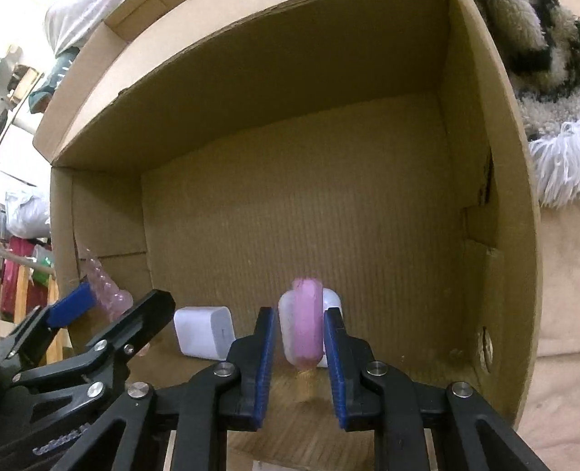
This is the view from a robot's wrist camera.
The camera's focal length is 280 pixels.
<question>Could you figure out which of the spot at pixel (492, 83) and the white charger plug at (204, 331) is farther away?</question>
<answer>The white charger plug at (204, 331), it's more distant.</answer>
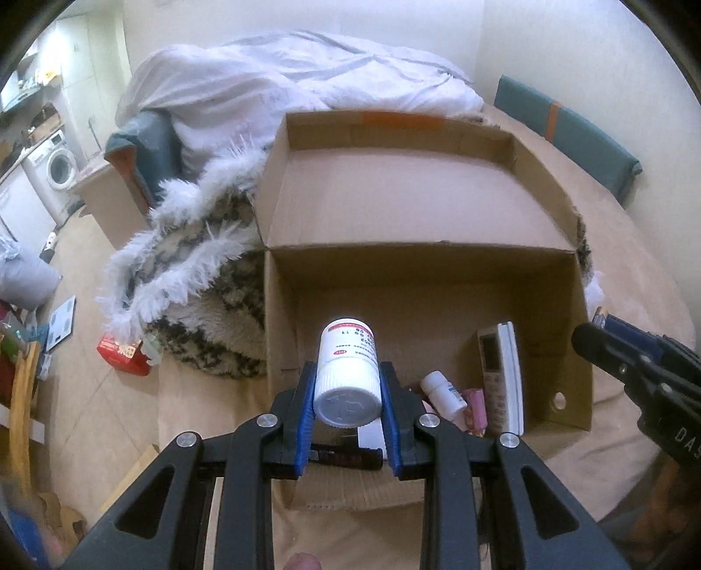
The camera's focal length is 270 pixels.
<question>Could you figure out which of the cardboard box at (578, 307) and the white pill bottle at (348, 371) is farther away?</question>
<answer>The cardboard box, it's more distant.</answer>
